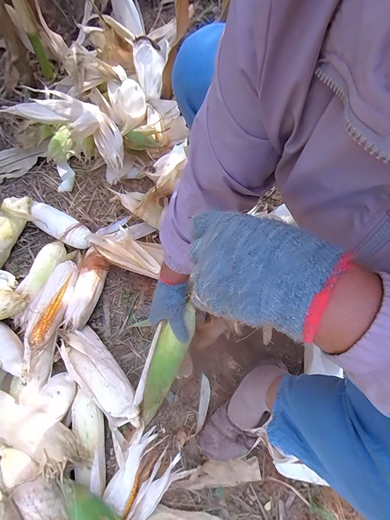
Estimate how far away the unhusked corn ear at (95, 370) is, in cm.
58.5
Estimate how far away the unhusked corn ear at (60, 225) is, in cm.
73.9
